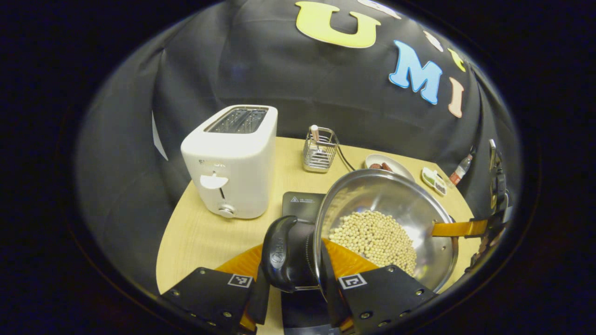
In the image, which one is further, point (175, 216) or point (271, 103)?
point (271, 103)

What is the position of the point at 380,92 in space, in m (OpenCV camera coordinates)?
(0.357, -0.382, 0.490)

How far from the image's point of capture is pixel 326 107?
551 mm

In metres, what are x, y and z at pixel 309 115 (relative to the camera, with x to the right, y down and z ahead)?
(0.047, -0.256, 0.575)

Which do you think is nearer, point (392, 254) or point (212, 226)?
point (392, 254)

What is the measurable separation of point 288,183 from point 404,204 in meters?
0.282

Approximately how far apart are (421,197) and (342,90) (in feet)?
1.673

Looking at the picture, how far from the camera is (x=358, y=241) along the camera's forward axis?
0.616ft

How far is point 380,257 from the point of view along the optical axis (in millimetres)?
168

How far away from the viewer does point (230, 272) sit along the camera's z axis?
0.234 ft

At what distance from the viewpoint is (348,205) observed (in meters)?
0.228

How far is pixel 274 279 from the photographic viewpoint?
0.076 m

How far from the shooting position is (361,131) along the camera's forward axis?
25.02 inches

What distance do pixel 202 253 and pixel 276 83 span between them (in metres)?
0.612

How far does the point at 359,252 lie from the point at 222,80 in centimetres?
69.7

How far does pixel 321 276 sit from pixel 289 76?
1.984 feet

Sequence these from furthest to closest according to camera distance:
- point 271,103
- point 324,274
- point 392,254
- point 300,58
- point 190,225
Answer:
point 271,103, point 300,58, point 190,225, point 392,254, point 324,274

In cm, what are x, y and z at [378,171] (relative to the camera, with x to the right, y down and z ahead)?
(14.0, 0.2, 23.1)

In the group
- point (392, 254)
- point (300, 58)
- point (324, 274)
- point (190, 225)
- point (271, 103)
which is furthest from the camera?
point (271, 103)

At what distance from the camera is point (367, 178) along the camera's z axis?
0.733 ft

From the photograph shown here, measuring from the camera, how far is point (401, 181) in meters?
0.236

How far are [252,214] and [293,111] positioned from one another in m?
0.474

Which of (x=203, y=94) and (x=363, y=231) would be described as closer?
(x=363, y=231)
